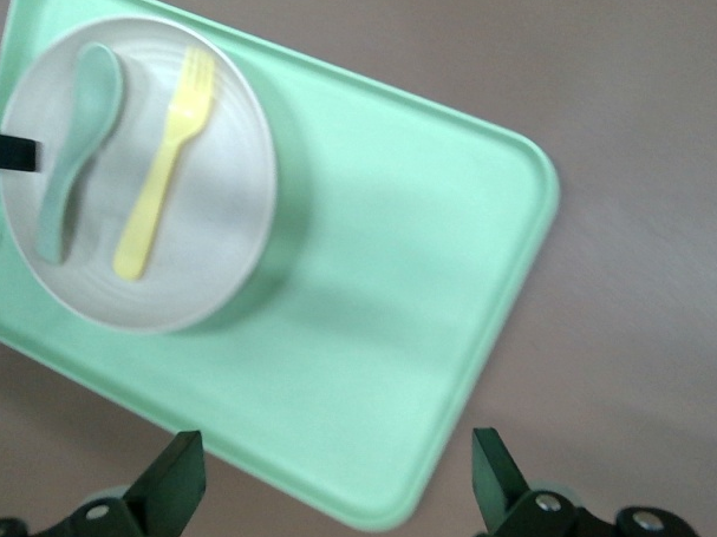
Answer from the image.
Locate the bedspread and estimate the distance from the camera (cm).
I can't tell, because I don't see any bedspread.
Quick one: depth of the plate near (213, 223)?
Roughly 29.9 centimeters from the viewpoint.
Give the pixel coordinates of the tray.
(402, 329)
